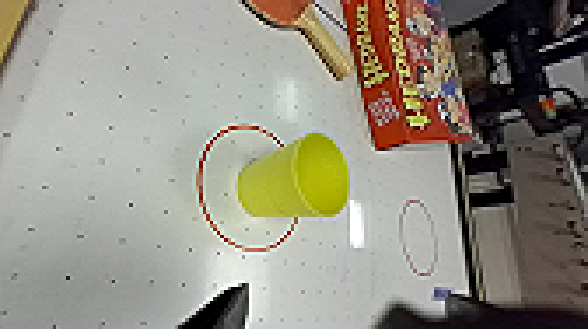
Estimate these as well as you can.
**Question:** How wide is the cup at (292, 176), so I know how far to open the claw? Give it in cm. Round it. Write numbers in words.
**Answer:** Six centimetres

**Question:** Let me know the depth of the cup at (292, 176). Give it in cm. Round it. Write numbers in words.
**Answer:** Twenty-four centimetres

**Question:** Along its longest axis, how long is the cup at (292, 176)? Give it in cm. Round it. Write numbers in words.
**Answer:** Ten centimetres

